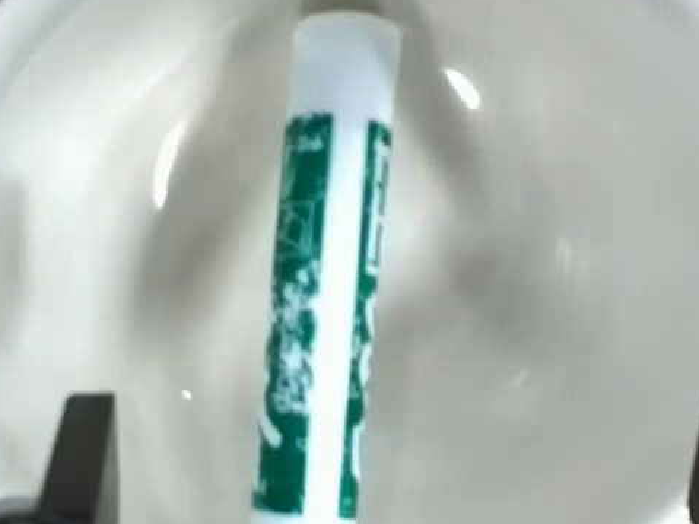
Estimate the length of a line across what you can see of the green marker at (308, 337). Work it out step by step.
Real size ≈ 1.6 cm
Endpoints: (269, 334), (372, 343)
Size in pixels = √((372 - 269)² + (343 - 334)²) = 103 px
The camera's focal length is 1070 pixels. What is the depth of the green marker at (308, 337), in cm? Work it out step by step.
Depth = focal length × real size / size in pixels = 1070 × 1.6 / 103 = 16.6 cm
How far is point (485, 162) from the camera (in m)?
0.193
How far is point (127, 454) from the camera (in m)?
0.195
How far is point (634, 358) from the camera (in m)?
0.178
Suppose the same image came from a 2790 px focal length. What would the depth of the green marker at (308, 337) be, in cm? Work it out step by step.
Depth = focal length × real size / size in pixels = 2790 × 1.6 / 103 = 43.3 cm
